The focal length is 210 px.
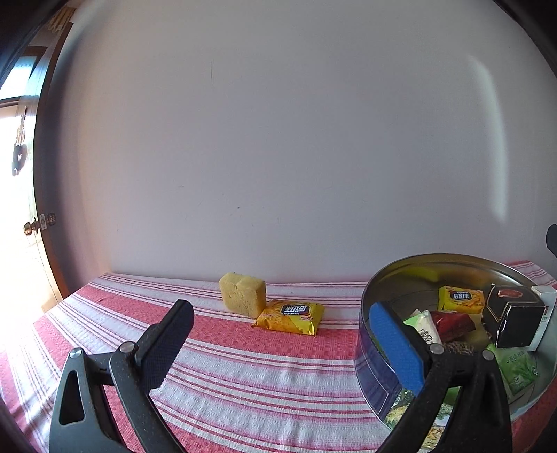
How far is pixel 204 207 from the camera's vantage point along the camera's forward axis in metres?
0.38

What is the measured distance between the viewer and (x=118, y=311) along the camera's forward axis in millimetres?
309

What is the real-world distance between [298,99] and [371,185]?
0.18 metres

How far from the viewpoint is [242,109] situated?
313mm

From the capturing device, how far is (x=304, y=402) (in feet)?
0.51

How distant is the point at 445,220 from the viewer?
30.5 cm

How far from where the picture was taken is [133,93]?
1.072 feet

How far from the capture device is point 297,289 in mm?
362

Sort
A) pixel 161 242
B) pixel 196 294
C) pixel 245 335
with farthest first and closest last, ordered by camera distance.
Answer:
pixel 161 242 > pixel 196 294 > pixel 245 335

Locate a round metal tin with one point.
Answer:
(377, 379)

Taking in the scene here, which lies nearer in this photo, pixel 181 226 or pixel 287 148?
pixel 287 148

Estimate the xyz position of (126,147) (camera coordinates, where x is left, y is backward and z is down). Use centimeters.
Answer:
(35.7, -37.6, -20.8)

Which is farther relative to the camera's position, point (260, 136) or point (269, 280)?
point (269, 280)

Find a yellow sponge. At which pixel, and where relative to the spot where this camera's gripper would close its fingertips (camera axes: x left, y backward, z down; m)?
(242, 293), offset (0.050, -0.151, 0.042)

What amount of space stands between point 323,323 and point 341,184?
0.21m

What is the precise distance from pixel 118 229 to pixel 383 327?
604 millimetres

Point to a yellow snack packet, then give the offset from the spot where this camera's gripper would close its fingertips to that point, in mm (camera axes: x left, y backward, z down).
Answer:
[289,316], offset (-12, -129, 65)

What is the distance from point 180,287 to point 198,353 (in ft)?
0.68

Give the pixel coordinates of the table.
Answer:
(243, 376)

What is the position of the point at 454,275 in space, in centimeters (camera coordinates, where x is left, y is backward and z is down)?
(-27.1, -24.9, 5.9)

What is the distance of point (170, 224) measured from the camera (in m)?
0.41
